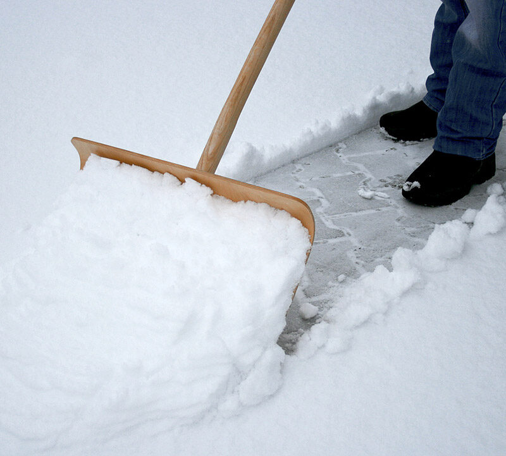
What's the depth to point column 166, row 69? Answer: approximately 2.68 metres
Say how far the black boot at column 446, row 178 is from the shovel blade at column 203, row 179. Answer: approximately 0.67 metres
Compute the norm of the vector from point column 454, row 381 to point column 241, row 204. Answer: approximately 0.54 metres
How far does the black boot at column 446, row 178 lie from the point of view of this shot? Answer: approximately 1.79 metres
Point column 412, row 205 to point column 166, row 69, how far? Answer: approximately 1.25 metres
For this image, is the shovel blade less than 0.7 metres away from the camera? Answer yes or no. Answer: no
